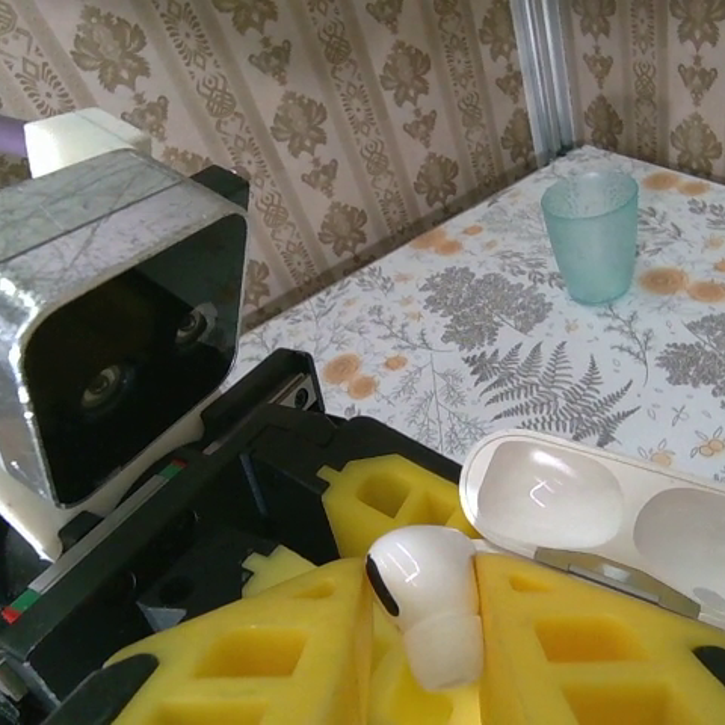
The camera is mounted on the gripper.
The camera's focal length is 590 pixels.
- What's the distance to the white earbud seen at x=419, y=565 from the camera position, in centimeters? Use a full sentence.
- The white earbud seen at x=419, y=565 sits 7.9 centimeters from the camera.
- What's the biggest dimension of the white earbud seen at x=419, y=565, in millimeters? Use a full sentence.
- The true length of the white earbud seen at x=419, y=565, not its pixel size, is 21 millimeters.
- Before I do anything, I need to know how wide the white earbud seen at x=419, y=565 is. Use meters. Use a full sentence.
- The white earbud seen at x=419, y=565 has a width of 0.012 meters.
